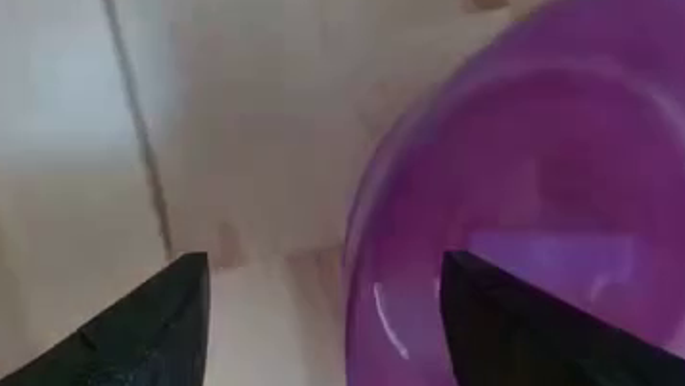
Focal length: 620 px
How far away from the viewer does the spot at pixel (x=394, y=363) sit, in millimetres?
144 millimetres.
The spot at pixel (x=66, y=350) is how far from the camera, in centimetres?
6.7 centimetres.
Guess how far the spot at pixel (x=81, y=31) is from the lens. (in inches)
5.1 inches.
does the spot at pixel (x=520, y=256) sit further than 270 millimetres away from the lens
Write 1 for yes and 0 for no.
0
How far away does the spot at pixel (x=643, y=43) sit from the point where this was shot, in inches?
5.6 inches.
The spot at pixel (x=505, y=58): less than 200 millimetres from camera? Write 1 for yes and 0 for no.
1
